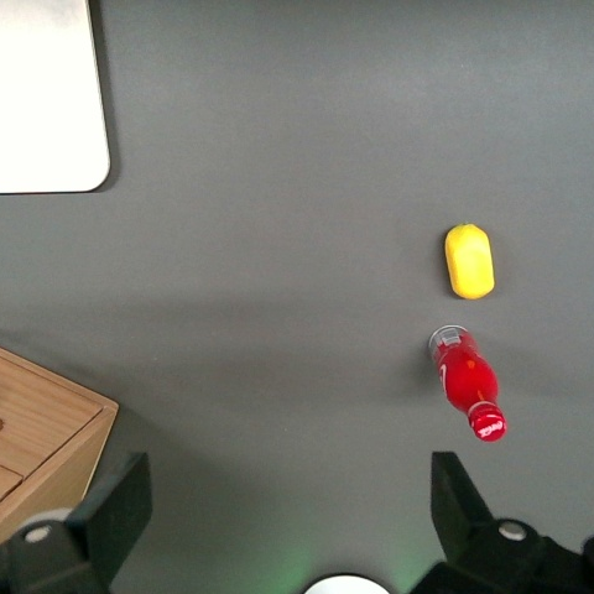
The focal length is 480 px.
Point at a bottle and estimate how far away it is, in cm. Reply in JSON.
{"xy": [470, 384], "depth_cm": 44.0}
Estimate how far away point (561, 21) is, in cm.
46.7
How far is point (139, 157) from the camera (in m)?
0.53
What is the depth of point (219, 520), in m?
0.66
